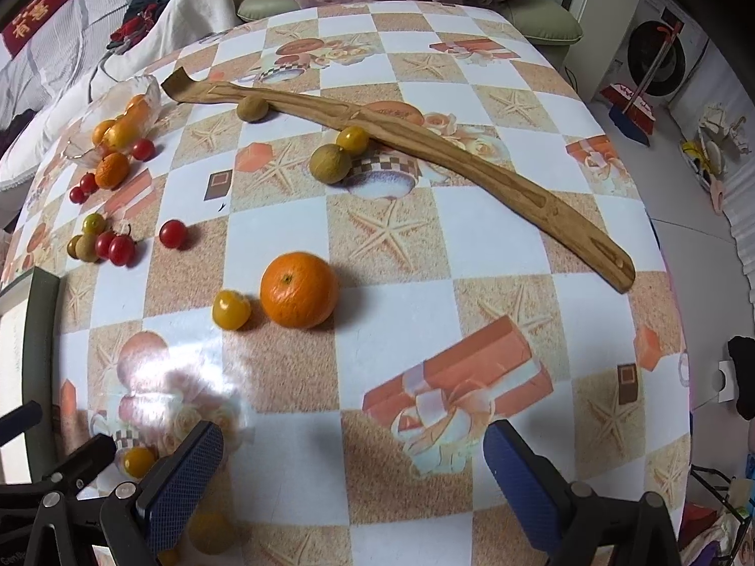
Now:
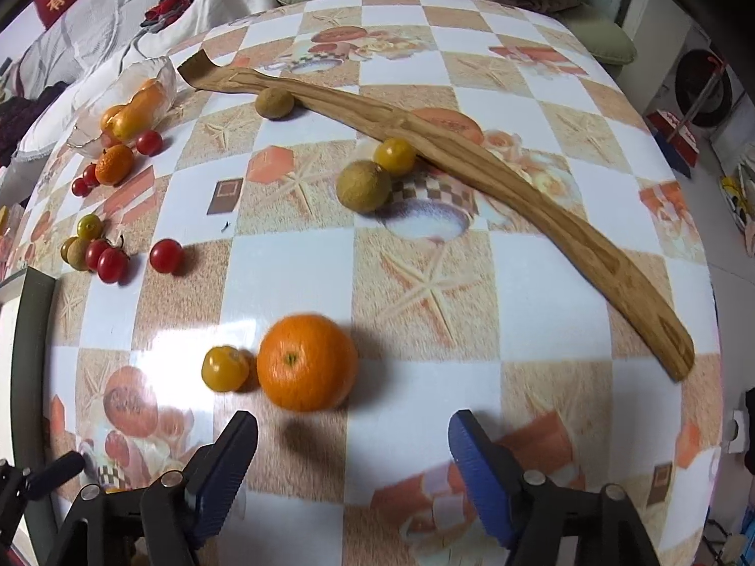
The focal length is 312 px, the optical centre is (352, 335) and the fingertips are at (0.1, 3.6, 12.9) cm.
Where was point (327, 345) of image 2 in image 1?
[315, 268]
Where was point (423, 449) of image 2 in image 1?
[400, 354]
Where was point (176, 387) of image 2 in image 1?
[187, 338]
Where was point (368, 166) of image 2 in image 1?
[332, 147]
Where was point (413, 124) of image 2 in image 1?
[366, 115]
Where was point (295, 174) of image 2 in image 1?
[275, 162]
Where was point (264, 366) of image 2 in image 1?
[267, 290]
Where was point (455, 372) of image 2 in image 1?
[416, 290]
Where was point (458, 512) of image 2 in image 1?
[439, 407]
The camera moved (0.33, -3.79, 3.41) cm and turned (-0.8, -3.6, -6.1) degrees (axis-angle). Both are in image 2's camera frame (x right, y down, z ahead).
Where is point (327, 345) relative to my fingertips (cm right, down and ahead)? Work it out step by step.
In image 1: (315, 268)
Lens distortion: small
With the camera's turn undone = (315, 268) rotated by (0.8, 3.6, 6.1) degrees = (342, 261)
Disparity in y = 261 - 345 = -84 px
Pixels from centre = 261 - 335 = -74 px
Depth = (focal length × move down - pixels from centre × move ahead) / disparity = (312 × (-3.79) - (-74) × 3.41) / (-84) = (-1182.48 - (-252.34)) / (-84) = -930.14 / (-84) = 11.1 cm
Right of the camera = (x - centre x) × depth / focal length = (327 - 352) × 11.1 / 312 = -0.9 cm
Down from the camera = (y - centre y) × depth / focal length = (345 - 335) × 11.1 / 312 = 0.4 cm
Offset = (right, down, depth) - fingertips = (-0.9, 0.4, 11.1) - (0.1, 3.6, 12.9) = (-1.0, -3.2, -1.8) cm
Would the fingertips close on that exact spot? no
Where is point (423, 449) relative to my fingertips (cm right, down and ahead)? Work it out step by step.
In image 1: (400, 354)
Lens distortion: too large to triangulate
Depth ≈ 12.2 cm
Right of the camera ≈ 3.0 cm
Down from the camera ≈ 4.8 cm
Offset = (right, down, depth) - fingertips = (3.0, 4.8, 12.2) - (0.1, 3.6, 12.9) = (2.9, 1.2, -0.7) cm
Would the fingertips close on that exact spot? maybe
